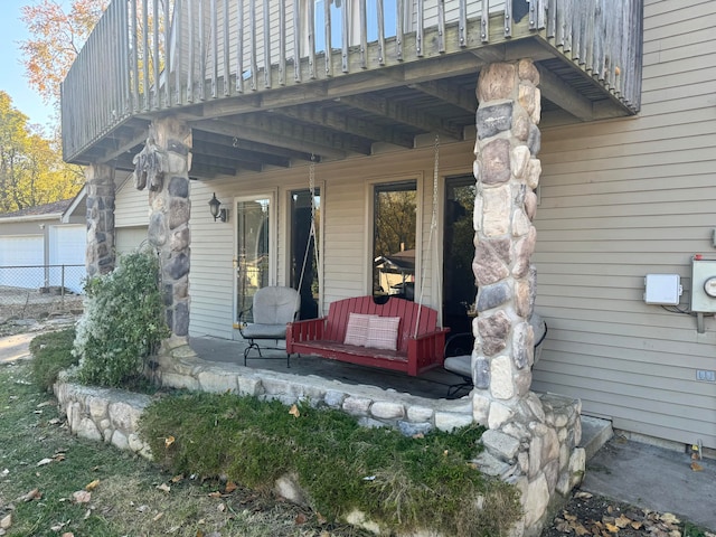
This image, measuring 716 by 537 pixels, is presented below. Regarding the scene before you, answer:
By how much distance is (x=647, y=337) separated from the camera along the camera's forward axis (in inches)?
144

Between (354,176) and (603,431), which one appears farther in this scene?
(354,176)

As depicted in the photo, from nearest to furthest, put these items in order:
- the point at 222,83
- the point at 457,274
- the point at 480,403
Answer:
the point at 480,403 → the point at 222,83 → the point at 457,274

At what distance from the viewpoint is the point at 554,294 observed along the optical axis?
409cm

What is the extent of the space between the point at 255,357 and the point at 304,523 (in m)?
3.22

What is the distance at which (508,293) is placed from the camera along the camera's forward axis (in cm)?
256

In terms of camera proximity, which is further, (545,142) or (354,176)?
(354,176)

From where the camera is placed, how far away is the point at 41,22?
15.2 m

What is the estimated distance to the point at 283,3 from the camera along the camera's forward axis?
3076mm

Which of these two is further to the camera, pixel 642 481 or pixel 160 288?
pixel 160 288

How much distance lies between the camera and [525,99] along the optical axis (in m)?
2.52

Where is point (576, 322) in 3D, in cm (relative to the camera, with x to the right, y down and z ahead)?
(183, 45, 397)

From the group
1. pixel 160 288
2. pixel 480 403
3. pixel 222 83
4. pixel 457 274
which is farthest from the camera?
pixel 457 274

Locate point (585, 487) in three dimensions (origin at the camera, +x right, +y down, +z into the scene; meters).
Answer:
(1.44, 1.38, 3.00)

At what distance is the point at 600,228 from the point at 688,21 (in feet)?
5.21

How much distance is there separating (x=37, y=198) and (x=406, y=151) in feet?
70.2

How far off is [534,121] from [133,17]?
3596 millimetres

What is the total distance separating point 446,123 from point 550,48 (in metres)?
2.05

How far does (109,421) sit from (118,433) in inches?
5.2

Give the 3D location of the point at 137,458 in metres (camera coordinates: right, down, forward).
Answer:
(-1.57, 1.35, 3.38)

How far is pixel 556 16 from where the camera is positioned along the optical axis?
2.32 metres

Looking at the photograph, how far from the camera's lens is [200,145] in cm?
527

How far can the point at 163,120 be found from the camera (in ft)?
13.0
